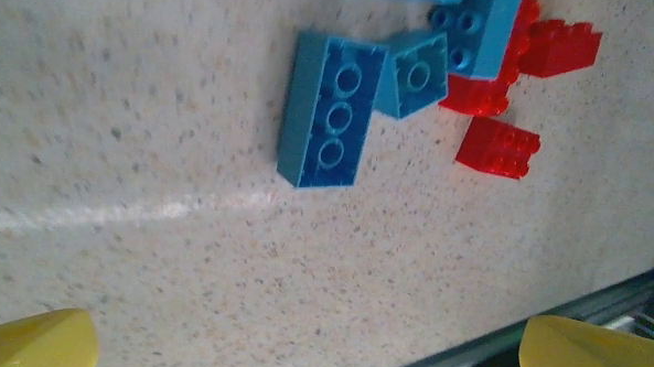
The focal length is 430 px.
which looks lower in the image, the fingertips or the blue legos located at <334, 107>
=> The fingertips.
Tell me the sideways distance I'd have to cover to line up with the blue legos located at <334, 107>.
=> Right: 1.1 cm.
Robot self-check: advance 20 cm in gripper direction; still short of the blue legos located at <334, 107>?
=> No.
